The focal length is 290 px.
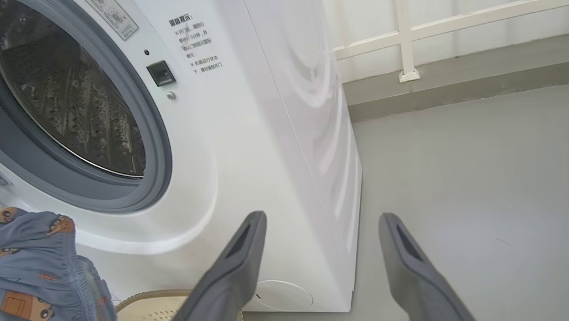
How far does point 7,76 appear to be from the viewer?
0.454m

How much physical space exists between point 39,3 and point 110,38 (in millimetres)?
62

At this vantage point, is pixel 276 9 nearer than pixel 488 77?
Yes

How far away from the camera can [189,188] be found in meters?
0.369

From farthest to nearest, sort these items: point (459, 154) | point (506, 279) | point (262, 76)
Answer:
1. point (459, 154)
2. point (506, 279)
3. point (262, 76)

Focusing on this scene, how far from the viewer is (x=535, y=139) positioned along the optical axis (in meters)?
0.597

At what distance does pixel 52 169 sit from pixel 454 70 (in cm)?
102.5

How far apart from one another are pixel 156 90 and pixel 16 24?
35.5 centimetres

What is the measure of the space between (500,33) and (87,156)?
45.90 inches

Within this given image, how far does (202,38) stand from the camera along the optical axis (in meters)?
0.234

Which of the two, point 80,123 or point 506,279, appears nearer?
point 506,279

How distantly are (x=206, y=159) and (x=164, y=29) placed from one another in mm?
132

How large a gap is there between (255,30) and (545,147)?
2.226 ft

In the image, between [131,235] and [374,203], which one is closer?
[131,235]

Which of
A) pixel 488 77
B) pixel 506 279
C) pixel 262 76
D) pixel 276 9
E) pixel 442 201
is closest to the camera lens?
pixel 262 76

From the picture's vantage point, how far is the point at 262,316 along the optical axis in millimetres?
518

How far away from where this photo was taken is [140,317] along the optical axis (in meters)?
0.503

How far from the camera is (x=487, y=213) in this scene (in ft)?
1.644

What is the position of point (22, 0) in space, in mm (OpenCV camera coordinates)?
(-233, -143, 269)

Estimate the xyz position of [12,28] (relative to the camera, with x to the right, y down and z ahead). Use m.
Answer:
(-0.408, -0.199, 0.455)

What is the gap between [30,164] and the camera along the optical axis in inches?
17.61

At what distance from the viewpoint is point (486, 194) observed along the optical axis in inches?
21.14

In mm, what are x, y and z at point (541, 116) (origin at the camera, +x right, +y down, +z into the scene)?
(645, -113, 648)
